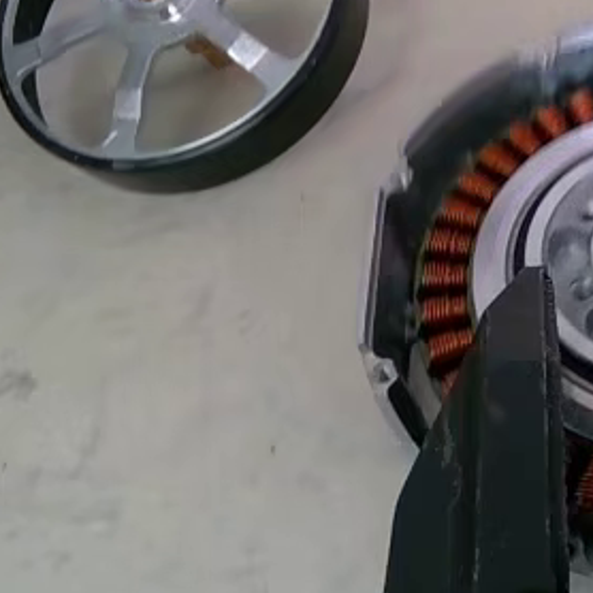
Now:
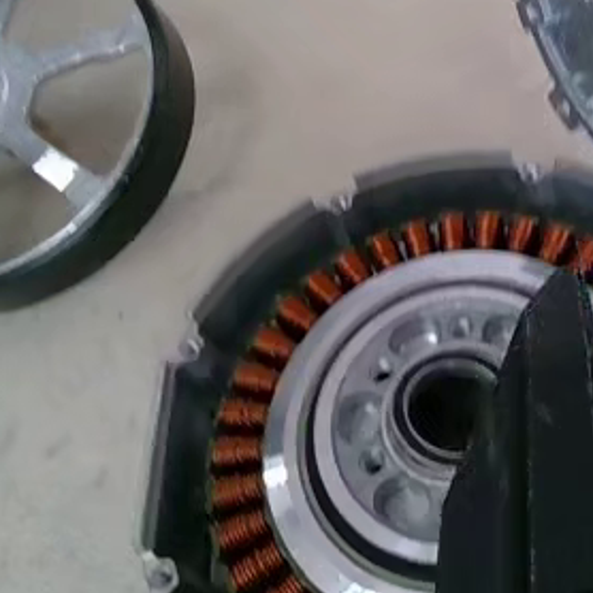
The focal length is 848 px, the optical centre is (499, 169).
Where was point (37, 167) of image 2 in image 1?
[231, 51]
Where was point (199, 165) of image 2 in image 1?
[372, 63]
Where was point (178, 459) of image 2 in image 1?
[393, 302]
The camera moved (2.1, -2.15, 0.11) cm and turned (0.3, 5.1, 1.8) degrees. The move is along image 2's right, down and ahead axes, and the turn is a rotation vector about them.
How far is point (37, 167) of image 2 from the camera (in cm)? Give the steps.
Same point in image 1: (231, 51)
Lens distortion: small
Without the rotation = (231, 51) rotated by (-0.3, -5.1, -1.8) degrees = (142, 62)
Disparity in x = 142 - 37 = 105 px
Pixels from centre = 142 - 499 = -357 px
Depth = (focal length * move right - pixels from centre * move ahead) / disparity = (848 * 2.1 - (-357) * 0.11) / 105 = (1780.8 - (-39.27)) / 105 = 1820.07 / 105 = 17.3 cm
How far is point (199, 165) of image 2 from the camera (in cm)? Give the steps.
Same point in image 1: (372, 63)
Lens distortion: small
Without the rotation = (372, 63) rotated by (-0.3, -5.1, -1.8) degrees = (290, 71)
Disparity in y = 71 - 165 = -94 px
Pixels from centre = 71 - 169 = -98 px
Depth = (focal length * move down - pixels from centre * move ahead) / disparity = (848 * (-2.15) - (-98) * 0.11) / (-94) = (-1823.2 - (-10.78)) / (-94) = -1812.42 / (-94) = 19.3 cm
